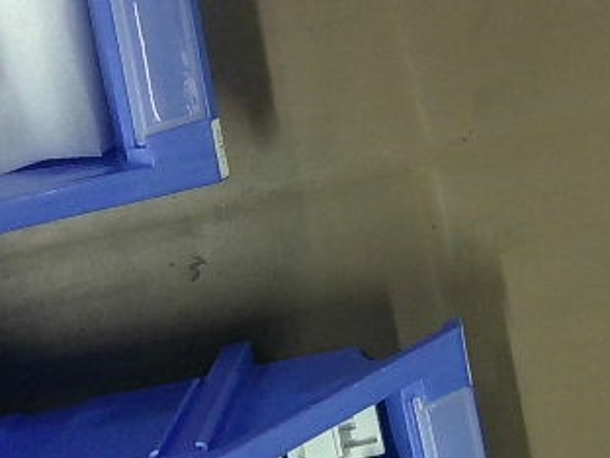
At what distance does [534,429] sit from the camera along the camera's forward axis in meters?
0.450

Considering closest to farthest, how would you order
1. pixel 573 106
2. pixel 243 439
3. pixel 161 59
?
pixel 243 439 < pixel 161 59 < pixel 573 106

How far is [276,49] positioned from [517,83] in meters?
0.113

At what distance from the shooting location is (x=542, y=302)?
1.433 ft

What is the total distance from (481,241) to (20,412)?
24.4cm

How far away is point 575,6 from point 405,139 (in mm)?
100

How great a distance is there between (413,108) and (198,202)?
0.366ft

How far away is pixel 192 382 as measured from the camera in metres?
0.448

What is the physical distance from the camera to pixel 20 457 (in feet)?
1.259

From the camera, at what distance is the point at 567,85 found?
416 mm

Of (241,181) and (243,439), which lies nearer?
(243,439)

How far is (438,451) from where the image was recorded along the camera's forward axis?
0.388 metres

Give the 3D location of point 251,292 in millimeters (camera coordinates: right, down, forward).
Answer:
(-26, 31, 448)

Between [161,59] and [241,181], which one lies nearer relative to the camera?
[161,59]

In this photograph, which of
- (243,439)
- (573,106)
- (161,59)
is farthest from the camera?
(573,106)

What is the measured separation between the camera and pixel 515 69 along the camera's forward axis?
0.416 metres

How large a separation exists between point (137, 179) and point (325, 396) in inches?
4.40

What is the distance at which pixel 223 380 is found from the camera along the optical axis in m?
0.405

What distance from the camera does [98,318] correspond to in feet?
1.498

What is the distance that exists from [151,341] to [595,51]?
0.838 ft

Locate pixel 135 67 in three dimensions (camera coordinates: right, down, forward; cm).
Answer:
(-6.5, -6.3, 36.4)

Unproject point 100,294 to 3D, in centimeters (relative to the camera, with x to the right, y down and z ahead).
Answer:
(-9.8, 3.2, 45.4)
